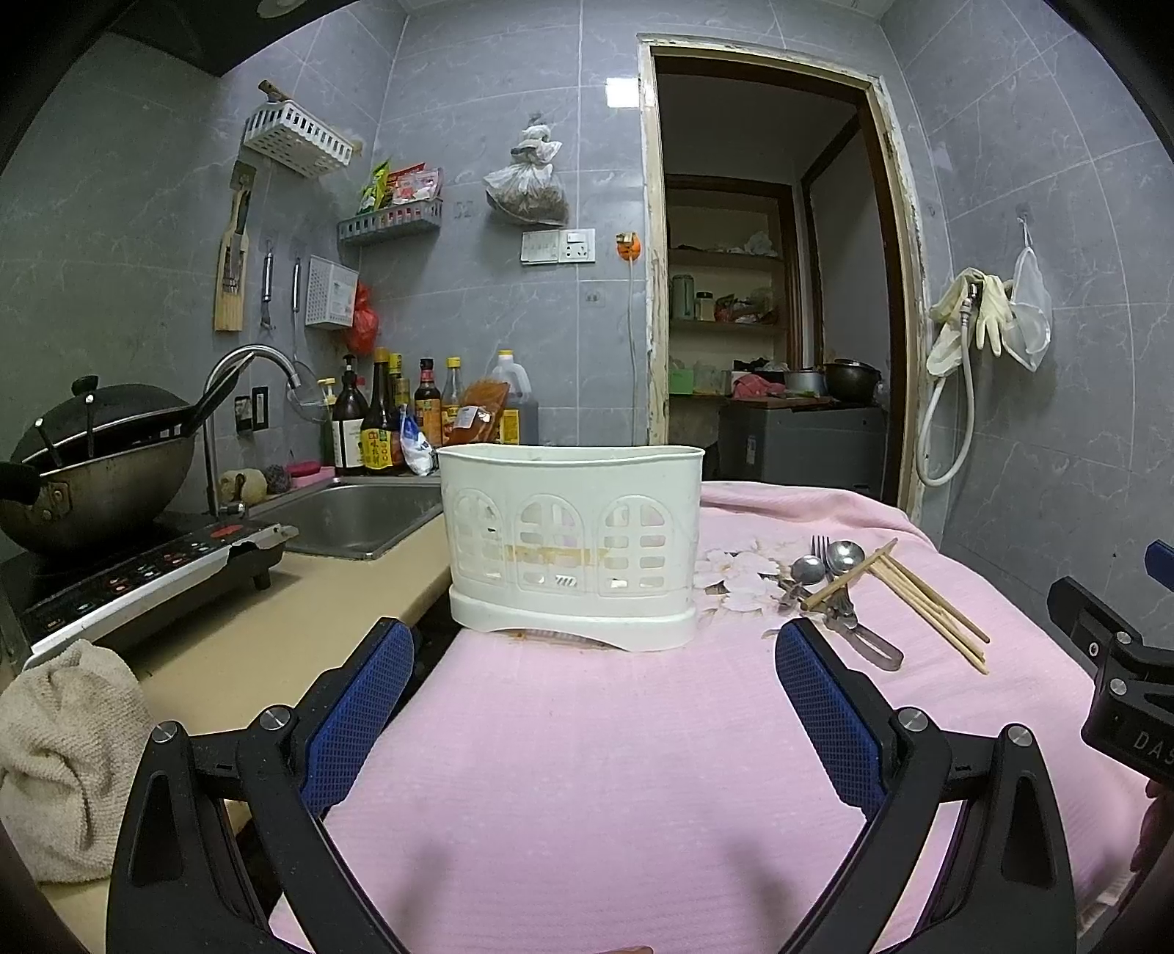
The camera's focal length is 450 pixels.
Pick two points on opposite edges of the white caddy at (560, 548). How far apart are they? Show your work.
Physical span ≈ 17.3 cm
Edge pixels: (449, 548), (696, 548)
Span in pixels = 696 − 449 = 247 px
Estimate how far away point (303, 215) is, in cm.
71.1
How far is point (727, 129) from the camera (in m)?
1.56
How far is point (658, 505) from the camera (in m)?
0.27
